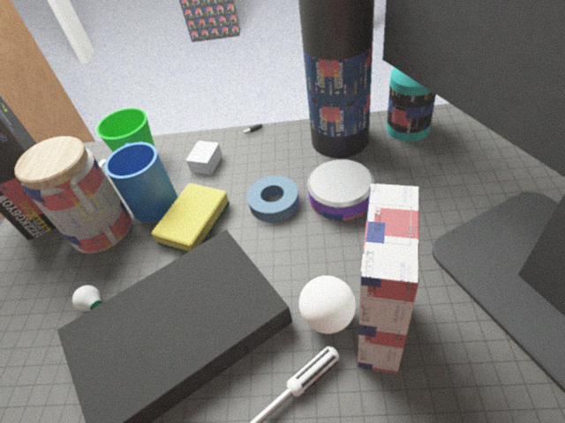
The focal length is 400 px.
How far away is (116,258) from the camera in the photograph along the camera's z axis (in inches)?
20.63

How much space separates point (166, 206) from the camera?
55.3 cm

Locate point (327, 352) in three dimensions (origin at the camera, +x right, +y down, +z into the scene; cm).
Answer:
(4.4, 13.7, 39.1)

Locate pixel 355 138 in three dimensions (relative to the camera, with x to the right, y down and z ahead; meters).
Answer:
(0.103, -0.103, 0.572)

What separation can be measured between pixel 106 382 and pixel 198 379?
0.281 ft

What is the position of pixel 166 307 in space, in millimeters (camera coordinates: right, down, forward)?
(-122, 102, 426)

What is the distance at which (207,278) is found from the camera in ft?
1.457

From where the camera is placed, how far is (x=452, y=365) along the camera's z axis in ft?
1.262

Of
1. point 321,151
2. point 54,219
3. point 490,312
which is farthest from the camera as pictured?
point 321,151

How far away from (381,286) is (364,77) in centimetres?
32.3

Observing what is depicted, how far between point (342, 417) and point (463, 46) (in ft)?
1.217

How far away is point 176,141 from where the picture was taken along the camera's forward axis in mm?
673

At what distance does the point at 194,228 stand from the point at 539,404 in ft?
1.302

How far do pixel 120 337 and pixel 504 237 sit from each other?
43.0 cm

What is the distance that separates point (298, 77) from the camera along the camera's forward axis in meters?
2.236

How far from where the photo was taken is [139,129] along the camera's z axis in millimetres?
579

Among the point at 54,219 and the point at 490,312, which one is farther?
the point at 54,219

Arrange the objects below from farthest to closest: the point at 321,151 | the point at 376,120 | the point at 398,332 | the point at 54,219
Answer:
the point at 376,120
the point at 321,151
the point at 54,219
the point at 398,332

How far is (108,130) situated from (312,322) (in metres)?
0.435

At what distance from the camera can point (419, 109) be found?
21.92 inches

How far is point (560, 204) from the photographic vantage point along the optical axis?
341mm

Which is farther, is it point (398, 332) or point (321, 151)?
point (321, 151)
